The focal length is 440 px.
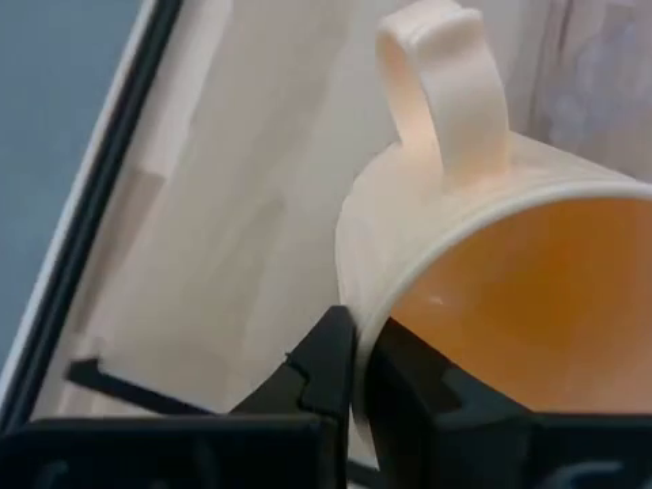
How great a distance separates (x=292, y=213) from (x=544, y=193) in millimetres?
213

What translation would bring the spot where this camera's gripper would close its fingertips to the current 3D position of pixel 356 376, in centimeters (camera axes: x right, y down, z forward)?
(-0.1, 0.6, -2.2)

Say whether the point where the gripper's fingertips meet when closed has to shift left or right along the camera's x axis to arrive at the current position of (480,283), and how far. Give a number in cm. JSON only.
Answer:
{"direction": "right", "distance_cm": 4.6}

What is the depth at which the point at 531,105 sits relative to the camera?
46.1 centimetres

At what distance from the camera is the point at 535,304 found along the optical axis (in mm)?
146

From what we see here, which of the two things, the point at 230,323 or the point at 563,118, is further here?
the point at 563,118

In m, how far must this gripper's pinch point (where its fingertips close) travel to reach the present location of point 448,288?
0.059

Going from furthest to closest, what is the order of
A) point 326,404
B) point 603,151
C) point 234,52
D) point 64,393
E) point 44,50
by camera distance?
point 44,50, point 603,151, point 64,393, point 234,52, point 326,404

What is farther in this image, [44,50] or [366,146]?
[44,50]

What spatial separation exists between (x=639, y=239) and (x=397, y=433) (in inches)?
3.73

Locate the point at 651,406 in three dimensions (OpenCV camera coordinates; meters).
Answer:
(0.089, 0.045, 0.122)

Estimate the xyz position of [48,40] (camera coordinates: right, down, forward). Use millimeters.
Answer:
(-898, -660, 1386)

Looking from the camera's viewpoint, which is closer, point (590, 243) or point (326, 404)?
point (326, 404)

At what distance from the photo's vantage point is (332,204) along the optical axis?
28.9 centimetres

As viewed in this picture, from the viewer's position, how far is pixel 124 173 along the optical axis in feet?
1.456

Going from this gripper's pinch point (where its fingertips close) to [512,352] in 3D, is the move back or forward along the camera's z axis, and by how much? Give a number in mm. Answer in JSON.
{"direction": "forward", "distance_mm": 37}

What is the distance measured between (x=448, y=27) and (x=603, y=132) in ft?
1.479

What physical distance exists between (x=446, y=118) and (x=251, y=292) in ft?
0.670

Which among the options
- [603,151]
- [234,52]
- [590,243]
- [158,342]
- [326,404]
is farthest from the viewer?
[603,151]

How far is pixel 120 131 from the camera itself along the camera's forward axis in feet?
1.447

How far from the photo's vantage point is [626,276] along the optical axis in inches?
5.02

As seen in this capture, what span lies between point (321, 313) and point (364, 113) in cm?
13.7

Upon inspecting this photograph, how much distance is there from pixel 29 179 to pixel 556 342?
155.2cm

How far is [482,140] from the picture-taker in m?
0.099

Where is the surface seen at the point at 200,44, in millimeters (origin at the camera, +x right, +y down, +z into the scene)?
(-135, -214, 467)

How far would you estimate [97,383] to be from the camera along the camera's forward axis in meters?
0.236

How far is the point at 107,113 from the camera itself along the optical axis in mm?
447
